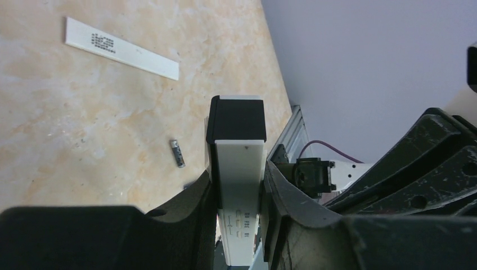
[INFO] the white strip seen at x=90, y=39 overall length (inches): 5.8
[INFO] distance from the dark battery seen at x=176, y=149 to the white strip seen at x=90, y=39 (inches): 6.6
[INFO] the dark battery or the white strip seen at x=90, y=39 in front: white strip
